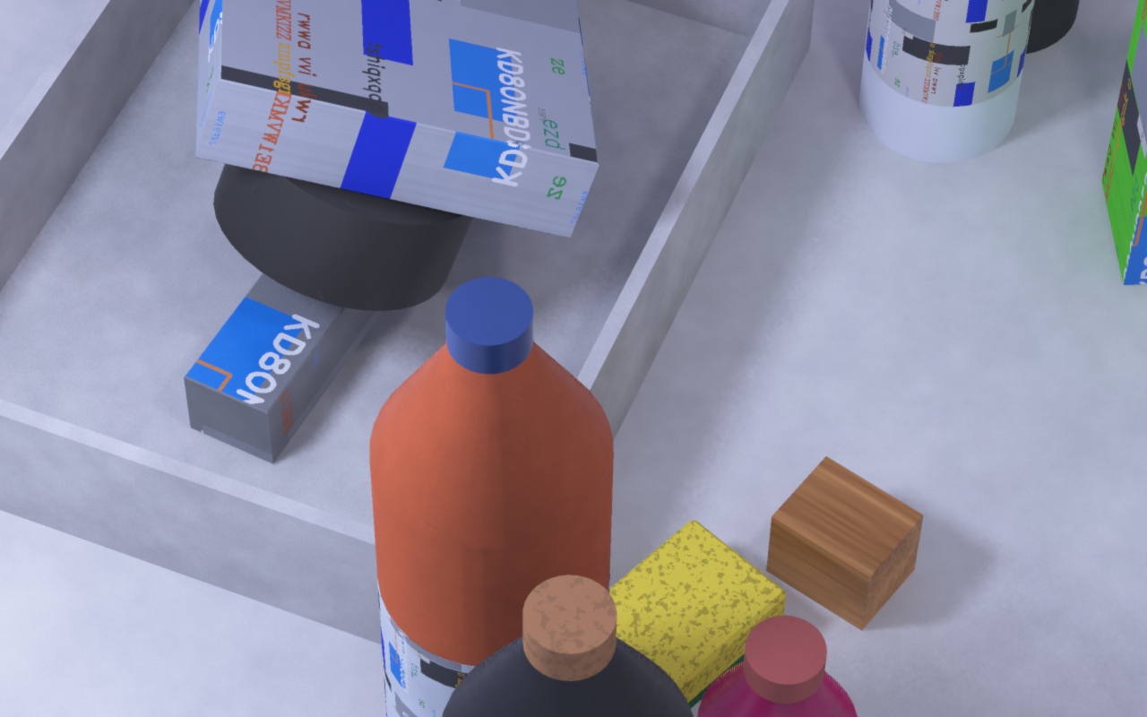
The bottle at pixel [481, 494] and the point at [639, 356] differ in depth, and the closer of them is the bottle at pixel [481, 494].
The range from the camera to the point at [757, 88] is 1.54 m.
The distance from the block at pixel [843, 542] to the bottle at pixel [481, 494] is 0.29 m.
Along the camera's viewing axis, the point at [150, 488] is 1.39 m out.
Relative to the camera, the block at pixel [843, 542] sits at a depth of 1.39 m.
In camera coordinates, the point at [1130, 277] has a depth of 1.53 m.
